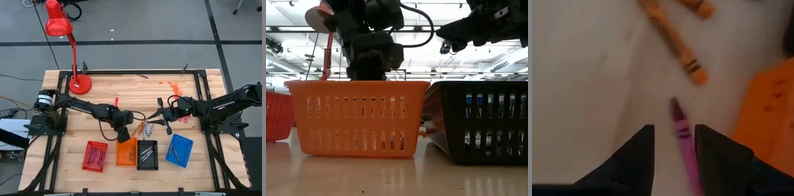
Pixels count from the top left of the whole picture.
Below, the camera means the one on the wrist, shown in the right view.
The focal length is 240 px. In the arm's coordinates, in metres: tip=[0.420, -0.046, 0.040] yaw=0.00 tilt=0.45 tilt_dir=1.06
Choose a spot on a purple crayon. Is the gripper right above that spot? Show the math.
Purple crayon: at (680, 126)
Going straight down, the gripper lands at: (658, 128)
Error right in the picture ≈ 0.012 m
Error up in the picture ≈ 0.002 m
Picture right, in the arm's axes = (cos(yaw), sin(yaw)) = (cos(0.00), sin(0.00)) = (1.000, 0.000)
Picture up, in the arm's axes = (-sin(yaw), cos(yaw)) = (0.000, 1.000)
Move = error right · picture right + error up · picture up = 0.012 · (1.000, 0.000) + 0.002 · (0.000, 1.000) = (0.012, 0.002) m
Goal = tip + move = (0.420, -0.046) + (0.012, 0.002) = (0.432, -0.044) m
Distance to move = √(0.012² + 0.002²) = 0.012 m
Lined up (within 0.02 m)? 0.012 < 0.02, so yes
